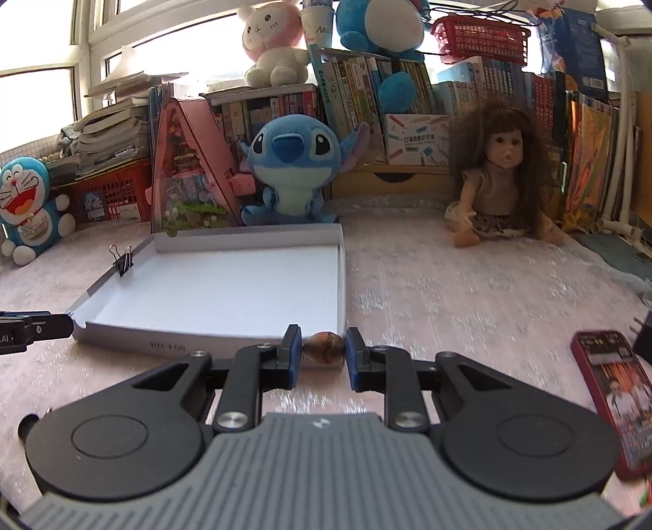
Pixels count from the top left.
Input: depth of the point at (x=187, y=493)
Output: That's 3.4cm.
Input: depth of the point at (x=403, y=12)
Output: That's 45.1cm.
Input: depth of the point at (x=263, y=143)
Output: That's 43.7cm.
Input: depth of the point at (x=377, y=495)
Output: That's 3.7cm.
Input: depth of the point at (x=563, y=268)
Output: That's 33.2cm.
Input: depth of the point at (x=419, y=86)
Output: That's 50.4cm.
